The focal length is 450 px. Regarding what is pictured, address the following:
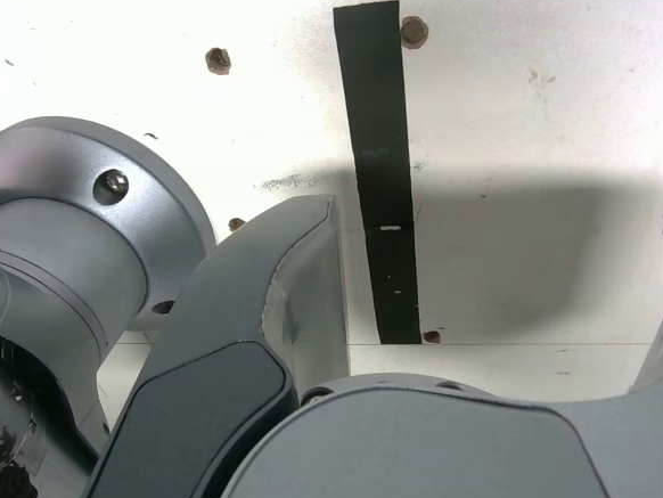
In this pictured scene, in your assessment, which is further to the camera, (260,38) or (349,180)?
(349,180)

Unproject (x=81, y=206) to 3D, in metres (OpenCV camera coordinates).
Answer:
(-0.094, -0.016, 0.167)

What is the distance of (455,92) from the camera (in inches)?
5.65

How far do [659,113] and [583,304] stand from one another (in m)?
0.084

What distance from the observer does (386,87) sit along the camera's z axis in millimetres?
145

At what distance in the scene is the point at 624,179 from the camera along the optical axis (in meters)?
0.154

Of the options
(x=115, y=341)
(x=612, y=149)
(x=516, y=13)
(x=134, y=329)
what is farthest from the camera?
(x=134, y=329)

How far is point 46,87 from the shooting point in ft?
0.525

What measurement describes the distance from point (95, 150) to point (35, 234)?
0.035m

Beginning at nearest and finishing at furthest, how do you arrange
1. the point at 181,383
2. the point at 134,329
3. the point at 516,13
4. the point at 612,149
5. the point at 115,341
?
the point at 181,383 → the point at 516,13 → the point at 612,149 → the point at 115,341 → the point at 134,329

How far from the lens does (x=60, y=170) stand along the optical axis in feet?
0.534

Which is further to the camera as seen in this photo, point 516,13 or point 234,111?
point 234,111

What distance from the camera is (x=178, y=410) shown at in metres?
0.067

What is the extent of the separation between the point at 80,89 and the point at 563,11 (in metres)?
0.162

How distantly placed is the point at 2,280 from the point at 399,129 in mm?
132

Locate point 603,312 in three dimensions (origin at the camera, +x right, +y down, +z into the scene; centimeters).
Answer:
(11.8, 2.8, 19.1)

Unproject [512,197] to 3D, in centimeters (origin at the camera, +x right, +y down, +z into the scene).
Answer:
(6.7, -1.9, 16.4)

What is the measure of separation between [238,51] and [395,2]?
0.172ft

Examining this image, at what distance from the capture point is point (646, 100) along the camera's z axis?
0.138 m

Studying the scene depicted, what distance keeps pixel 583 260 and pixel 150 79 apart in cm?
17.7

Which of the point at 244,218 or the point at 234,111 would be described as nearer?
the point at 234,111

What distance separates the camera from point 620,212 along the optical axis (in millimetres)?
162

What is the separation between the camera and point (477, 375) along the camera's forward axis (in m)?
0.225
